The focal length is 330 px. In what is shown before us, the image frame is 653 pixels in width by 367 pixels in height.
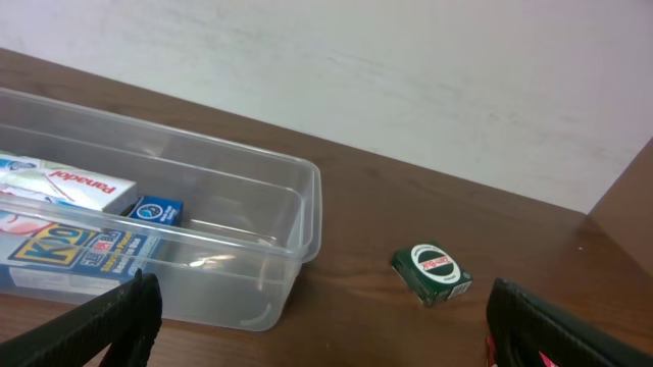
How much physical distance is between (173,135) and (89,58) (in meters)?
0.417

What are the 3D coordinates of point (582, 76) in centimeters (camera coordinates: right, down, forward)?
(41.9, -17.0, 53.1)

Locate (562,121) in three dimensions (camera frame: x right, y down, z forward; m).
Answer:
(0.415, -0.104, 0.568)

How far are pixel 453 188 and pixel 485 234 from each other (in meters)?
0.125

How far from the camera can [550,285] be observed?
421 mm

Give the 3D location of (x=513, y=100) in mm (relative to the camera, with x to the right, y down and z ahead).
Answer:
(321, -138, 556)

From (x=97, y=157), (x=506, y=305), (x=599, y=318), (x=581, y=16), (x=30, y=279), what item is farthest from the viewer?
(x=581, y=16)

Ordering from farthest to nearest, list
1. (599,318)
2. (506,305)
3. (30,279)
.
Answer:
1. (599,318)
2. (30,279)
3. (506,305)

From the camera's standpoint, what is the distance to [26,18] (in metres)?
0.540

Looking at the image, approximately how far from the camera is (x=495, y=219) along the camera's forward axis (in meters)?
0.530

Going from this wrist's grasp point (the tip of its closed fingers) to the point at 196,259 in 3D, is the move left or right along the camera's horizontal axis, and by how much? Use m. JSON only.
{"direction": "left", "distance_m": 0.082}

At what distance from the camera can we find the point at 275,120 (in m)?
0.602

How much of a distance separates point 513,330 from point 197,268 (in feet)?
0.629

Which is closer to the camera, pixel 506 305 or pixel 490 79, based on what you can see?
pixel 506 305

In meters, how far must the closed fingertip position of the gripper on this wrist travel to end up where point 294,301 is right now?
0.216

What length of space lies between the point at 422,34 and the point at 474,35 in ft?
0.263

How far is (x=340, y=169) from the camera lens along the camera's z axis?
0.535 m

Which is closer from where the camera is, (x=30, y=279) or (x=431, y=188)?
(x=30, y=279)

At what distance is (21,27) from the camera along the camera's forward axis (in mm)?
547

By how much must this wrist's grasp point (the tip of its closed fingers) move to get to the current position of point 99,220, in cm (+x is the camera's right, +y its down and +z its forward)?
(-13.6, -1.1, 10.4)

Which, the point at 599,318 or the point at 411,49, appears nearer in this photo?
the point at 599,318

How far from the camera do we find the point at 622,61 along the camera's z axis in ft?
1.695

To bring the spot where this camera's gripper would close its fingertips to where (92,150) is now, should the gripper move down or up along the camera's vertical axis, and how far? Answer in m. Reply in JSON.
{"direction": "up", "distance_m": 0.065}

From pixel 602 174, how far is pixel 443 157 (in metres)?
0.301

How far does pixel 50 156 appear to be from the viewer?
0.319 m

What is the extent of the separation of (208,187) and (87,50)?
1.441 ft

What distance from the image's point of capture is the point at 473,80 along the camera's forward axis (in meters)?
0.543
